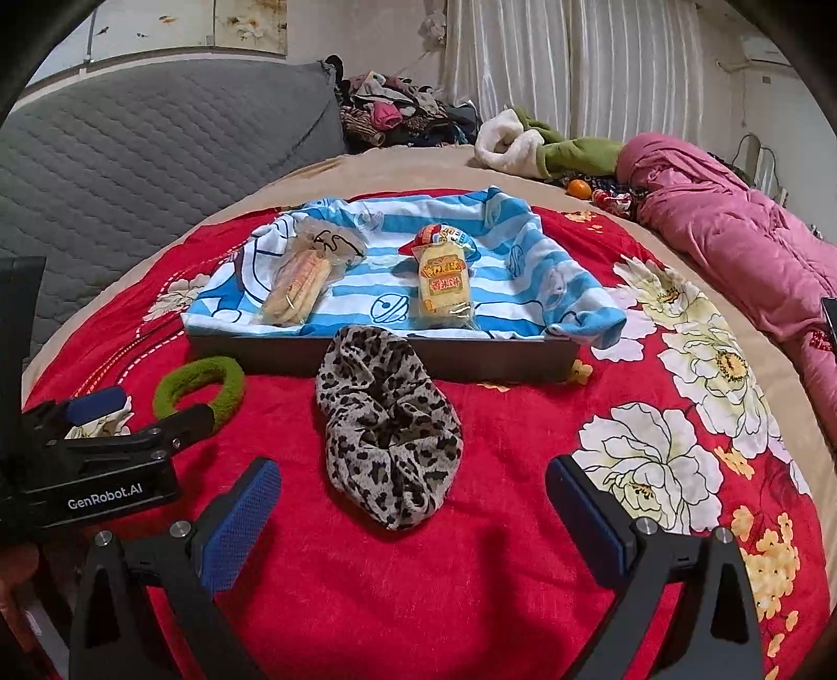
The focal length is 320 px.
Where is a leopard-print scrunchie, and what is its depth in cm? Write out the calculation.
Position in the image: (393, 433)
Edges: (326, 434), (456, 415)
Size in the image = sqrt((456 - 326)^2 + (434 - 415)^2) = 131 px
Physical size ≈ 6.2 cm
Depth = focal length * physical size / size in the image = 320 * 6.2 / 131 = 15.1 cm
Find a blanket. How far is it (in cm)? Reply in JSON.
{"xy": [495, 591], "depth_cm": 11.4}
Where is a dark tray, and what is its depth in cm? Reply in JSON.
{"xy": [457, 360], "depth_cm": 20.6}
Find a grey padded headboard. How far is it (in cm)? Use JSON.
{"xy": [172, 171], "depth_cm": 53.6}
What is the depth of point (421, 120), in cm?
142.6
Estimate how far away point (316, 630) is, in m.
0.098
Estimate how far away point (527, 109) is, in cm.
169.4
